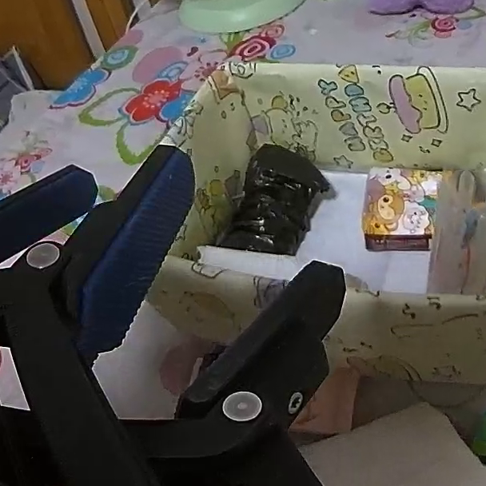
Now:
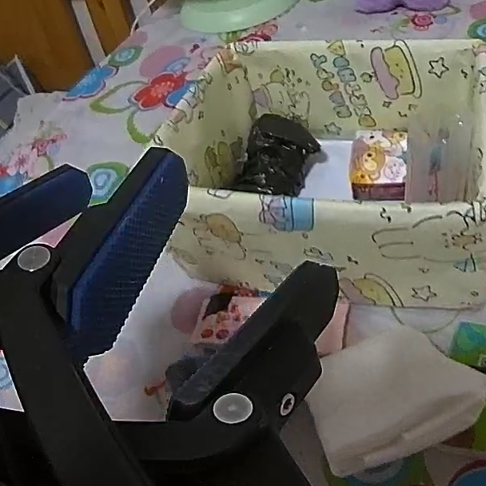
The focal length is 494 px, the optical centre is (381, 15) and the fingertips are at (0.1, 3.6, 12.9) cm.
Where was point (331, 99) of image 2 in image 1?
[342, 130]
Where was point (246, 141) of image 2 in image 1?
[244, 175]
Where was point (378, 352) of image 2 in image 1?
[393, 437]
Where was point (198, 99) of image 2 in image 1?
[186, 132]
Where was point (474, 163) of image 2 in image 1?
out of view
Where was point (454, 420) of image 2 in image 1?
out of view
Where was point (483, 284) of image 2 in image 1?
out of view
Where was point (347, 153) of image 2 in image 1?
[360, 191]
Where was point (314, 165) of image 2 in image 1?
[321, 204]
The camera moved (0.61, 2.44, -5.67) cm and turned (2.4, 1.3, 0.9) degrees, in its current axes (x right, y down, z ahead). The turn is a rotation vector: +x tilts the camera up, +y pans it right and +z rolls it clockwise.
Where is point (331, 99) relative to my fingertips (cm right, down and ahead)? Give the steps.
In image 1: (342, 130)
Lens distortion: small
Without the rotation = (342, 130) rotated by (-2.4, -1.3, -0.9) degrees = (332, 153)
Disparity in y = 153 − 99 = 54 px
Pixels from centre = 153 − 15 = 138 px
Depth = (focal length × move down − pixels from centre × move ahead) / disparity = (494 × 2.44 − 138 × (-5.67)) / 54 = (1205.36 − (-782.46)) / 54 = 1987.82 / 54 = 36.8 cm
Right of the camera = (x − centre x) × depth / focal length = (331 − 381) × 36.8 / 494 = -3.7 cm
Down from the camera = (y − centre y) × depth / focal length = (99 − 15) × 36.8 / 494 = 6.3 cm
From the fingertips = (right, down, depth) − fingertips = (-3.7, 6.3, 36.8) − (0.1, 3.6, 12.9) = (-3.8, 2.7, 23.9) cm
Between the fingers? no
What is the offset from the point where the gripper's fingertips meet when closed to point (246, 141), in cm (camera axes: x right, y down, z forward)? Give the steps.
In image 1: (244, 175)
Lens distortion: significant, but it mostly cancels in the depth
Without the rotation = (244, 175) rotated by (-2.4, -1.3, -0.9) degrees = (232, 202)
Disparity in y = 202 − 141 = 61 px
Pixels from centre = 202 − 15 = 187 px
Depth = (focal length × move down − pixels from centre × move ahead) / disparity = (494 × 2.44 − 187 × (-5.67)) / 61 = (1205.36 − (-1060.29)) / 61 = 2265.65 / 61 = 37.1 cm
Right of the camera ≈ -10.7 cm
Down from the camera ≈ 9.9 cm
From the fingertips = (right, down, depth) − fingertips = (-10.7, 9.9, 37.1) − (0.1, 3.6, 12.9) = (-10.8, 6.3, 24.2) cm
Between the fingers? no
